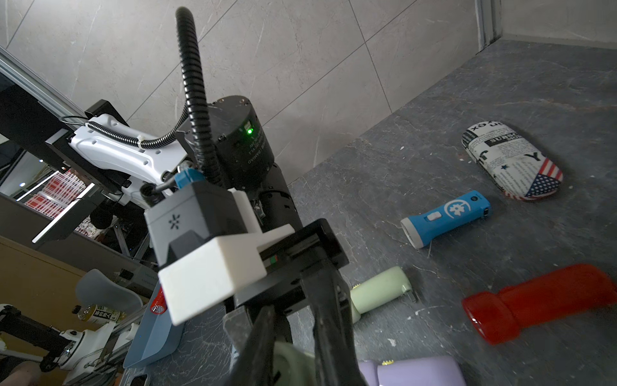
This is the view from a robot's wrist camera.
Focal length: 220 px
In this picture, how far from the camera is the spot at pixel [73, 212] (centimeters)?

69.8 cm

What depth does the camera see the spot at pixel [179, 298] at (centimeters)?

7.9 cm

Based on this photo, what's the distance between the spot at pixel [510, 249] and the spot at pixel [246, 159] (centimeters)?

34.9 cm

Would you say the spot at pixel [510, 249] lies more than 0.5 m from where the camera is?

no

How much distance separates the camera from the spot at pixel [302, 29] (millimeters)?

539 mm

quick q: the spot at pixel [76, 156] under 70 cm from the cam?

yes

